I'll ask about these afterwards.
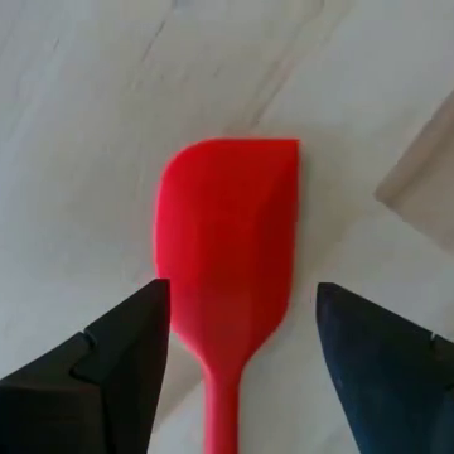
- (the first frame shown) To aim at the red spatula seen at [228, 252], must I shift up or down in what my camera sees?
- up
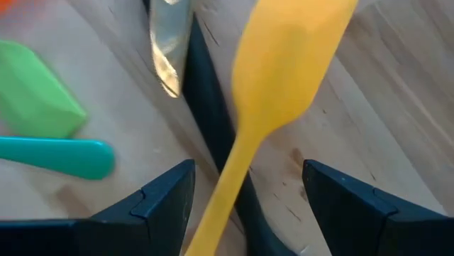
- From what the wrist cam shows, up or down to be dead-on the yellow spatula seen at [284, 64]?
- up
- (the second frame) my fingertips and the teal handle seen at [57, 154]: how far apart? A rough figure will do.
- 11 cm
